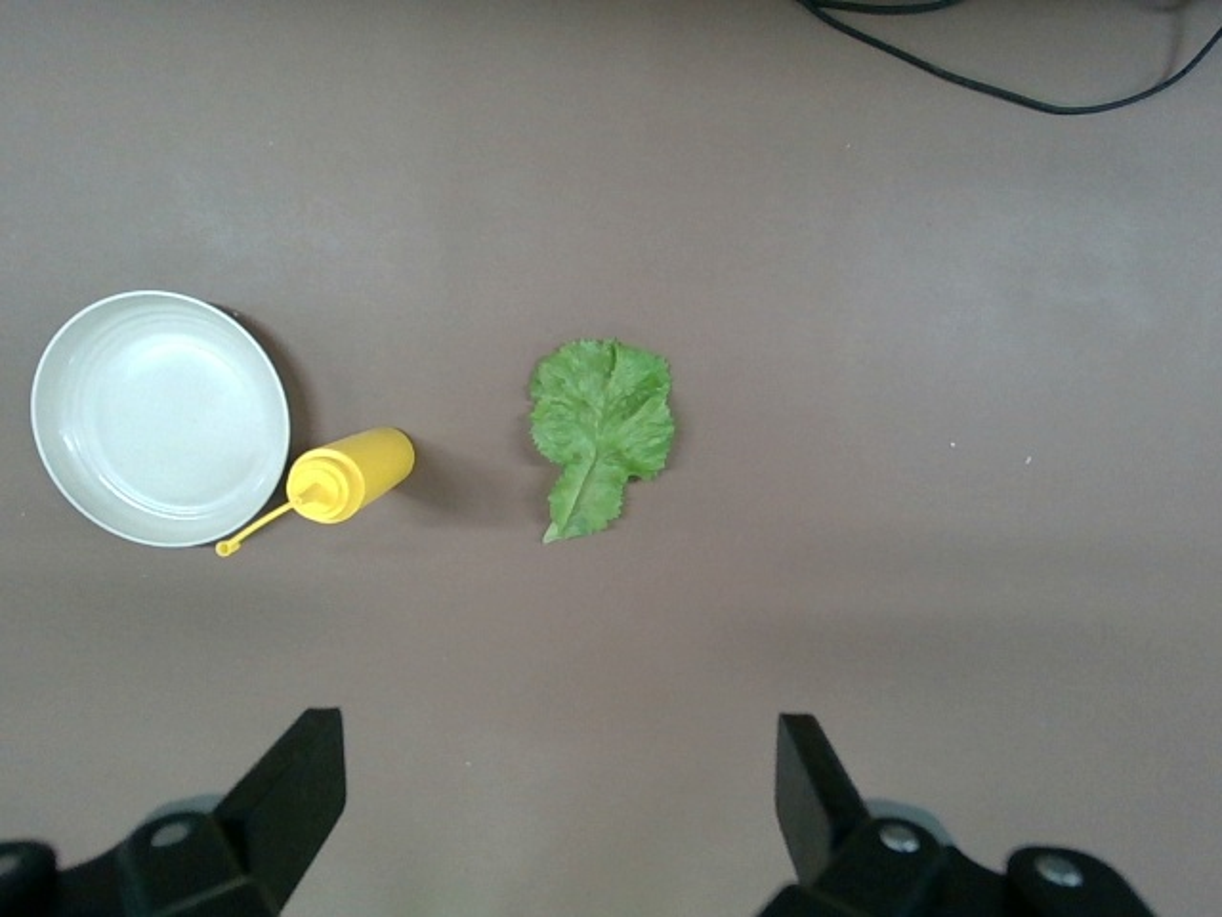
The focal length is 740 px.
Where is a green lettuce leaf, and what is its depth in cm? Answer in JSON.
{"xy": [600, 419], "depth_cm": 57.1}
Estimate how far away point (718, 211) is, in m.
0.568
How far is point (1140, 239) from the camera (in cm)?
57.3
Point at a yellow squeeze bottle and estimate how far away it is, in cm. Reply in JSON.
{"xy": [340, 476], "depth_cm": 44.7}
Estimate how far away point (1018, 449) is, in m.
0.597
